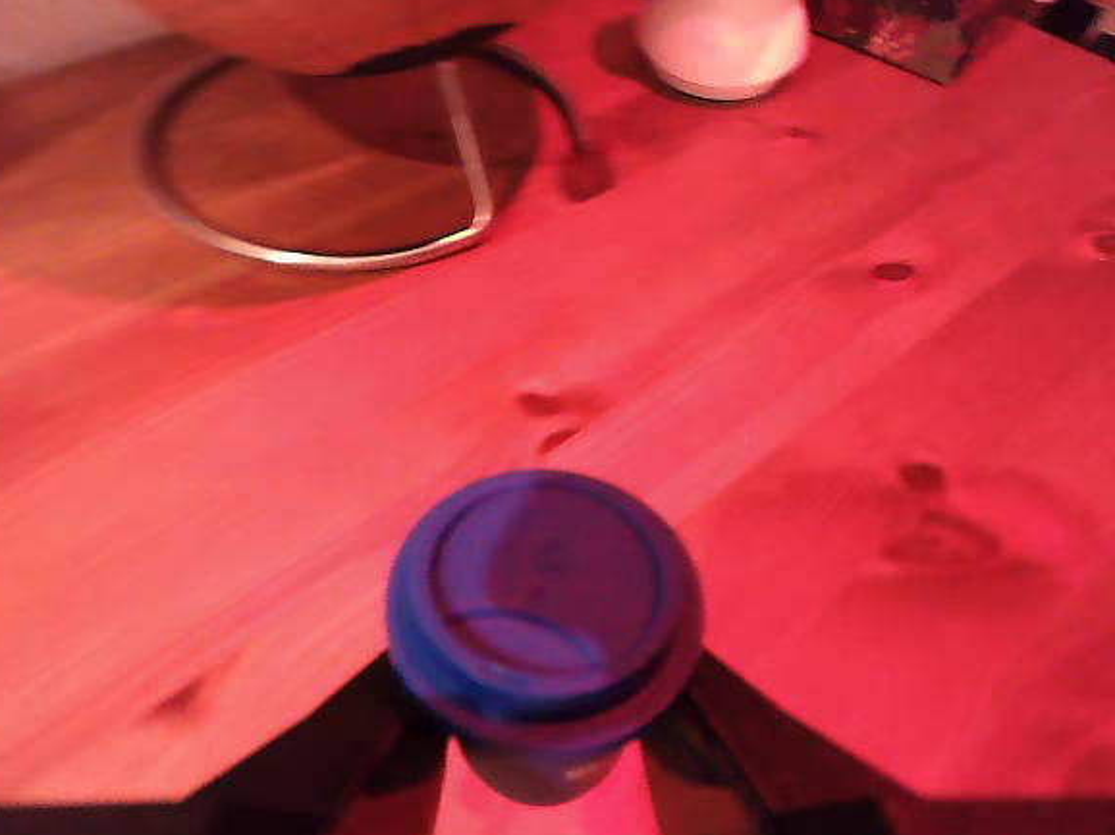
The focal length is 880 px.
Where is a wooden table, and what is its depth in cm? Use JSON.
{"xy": [884, 355], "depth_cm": 32.0}
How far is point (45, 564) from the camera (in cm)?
25.2
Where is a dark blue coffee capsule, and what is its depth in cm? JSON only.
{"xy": [541, 616], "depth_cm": 9.0}
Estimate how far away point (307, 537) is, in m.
0.26
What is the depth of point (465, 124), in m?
0.34
